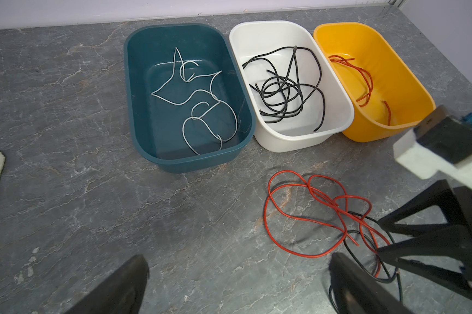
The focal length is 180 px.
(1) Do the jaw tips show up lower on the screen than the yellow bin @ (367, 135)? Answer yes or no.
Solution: yes
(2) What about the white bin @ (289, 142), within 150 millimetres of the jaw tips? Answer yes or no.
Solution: no
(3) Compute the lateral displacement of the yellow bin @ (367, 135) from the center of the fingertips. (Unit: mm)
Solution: right 232
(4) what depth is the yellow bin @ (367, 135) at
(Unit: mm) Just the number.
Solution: 319
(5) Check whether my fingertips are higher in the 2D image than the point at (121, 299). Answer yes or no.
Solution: yes
